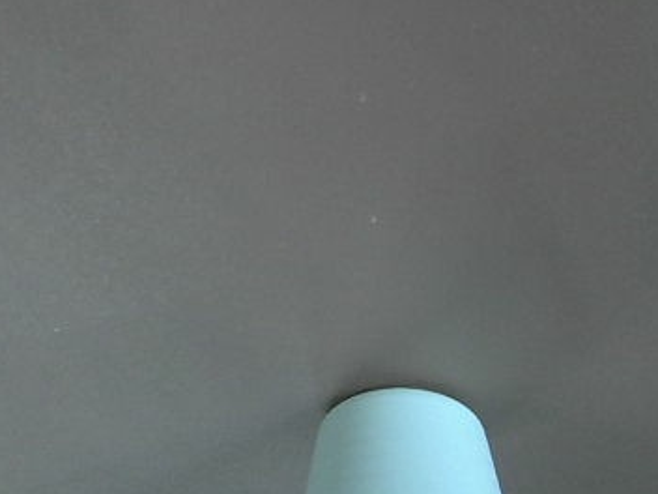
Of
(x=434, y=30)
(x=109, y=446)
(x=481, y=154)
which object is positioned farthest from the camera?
(x=109, y=446)

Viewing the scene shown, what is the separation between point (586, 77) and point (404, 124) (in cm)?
4.3

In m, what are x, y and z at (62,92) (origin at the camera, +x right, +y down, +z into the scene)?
(-0.066, -0.038, 0.212)

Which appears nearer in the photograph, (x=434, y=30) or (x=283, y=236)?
(x=434, y=30)

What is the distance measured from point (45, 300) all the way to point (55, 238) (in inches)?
1.18

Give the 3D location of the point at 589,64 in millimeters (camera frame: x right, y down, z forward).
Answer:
(60, -42, 201)

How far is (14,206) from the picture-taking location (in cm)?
24.1

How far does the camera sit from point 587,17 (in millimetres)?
192

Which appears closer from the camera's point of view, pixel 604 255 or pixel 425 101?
pixel 425 101

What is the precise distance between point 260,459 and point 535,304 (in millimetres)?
130

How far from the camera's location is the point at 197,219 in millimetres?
242

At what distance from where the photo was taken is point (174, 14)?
0.639ft

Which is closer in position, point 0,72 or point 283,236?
point 0,72

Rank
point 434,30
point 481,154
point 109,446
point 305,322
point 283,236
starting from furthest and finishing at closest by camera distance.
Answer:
point 109,446 > point 305,322 > point 283,236 > point 481,154 > point 434,30

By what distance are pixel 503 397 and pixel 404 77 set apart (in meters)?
0.135

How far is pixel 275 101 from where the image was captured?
0.212 m

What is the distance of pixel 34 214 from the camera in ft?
0.799

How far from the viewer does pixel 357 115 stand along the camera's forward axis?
214mm

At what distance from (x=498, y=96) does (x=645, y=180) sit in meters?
0.048

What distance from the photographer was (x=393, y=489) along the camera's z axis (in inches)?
10.24

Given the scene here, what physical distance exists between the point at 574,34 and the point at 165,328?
0.155m

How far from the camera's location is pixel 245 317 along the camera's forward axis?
273mm

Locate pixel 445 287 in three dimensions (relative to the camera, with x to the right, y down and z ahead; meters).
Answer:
(0.034, 0.012, 0.259)
